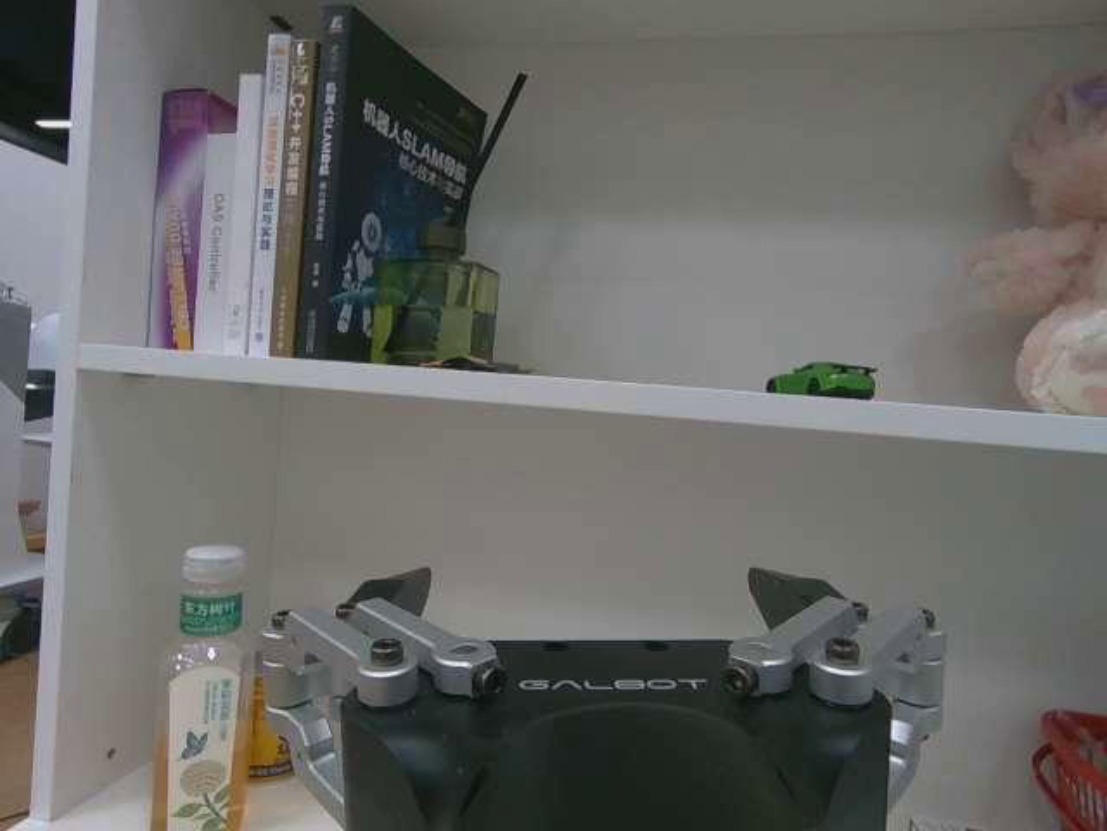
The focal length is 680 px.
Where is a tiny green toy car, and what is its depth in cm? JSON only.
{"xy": [822, 380], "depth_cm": 40.5}
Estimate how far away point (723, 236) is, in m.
0.597
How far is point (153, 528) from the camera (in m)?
0.545
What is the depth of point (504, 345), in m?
0.645
